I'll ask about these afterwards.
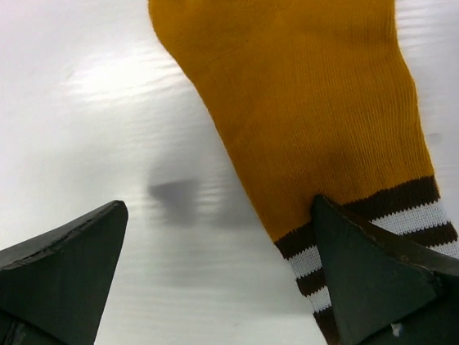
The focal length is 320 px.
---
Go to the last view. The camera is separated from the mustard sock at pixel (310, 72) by 123 millimetres.
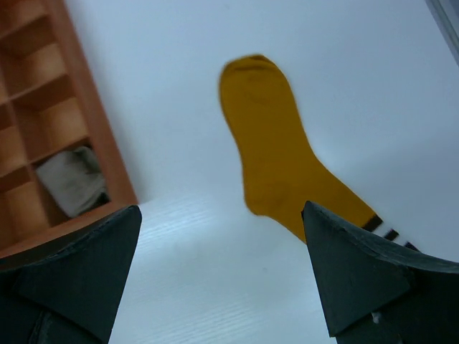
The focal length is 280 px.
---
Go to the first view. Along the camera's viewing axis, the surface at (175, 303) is 183 millimetres out.
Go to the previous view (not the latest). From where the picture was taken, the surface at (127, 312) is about 192 millimetres away.
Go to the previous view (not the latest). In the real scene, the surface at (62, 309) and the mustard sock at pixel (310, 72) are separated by 116 millimetres, point to point.
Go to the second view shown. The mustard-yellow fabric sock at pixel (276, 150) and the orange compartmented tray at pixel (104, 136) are 205 millimetres apart.
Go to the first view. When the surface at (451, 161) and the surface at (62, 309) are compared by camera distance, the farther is the surface at (451, 161).
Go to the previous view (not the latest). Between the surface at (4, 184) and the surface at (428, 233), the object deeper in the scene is the surface at (4, 184).
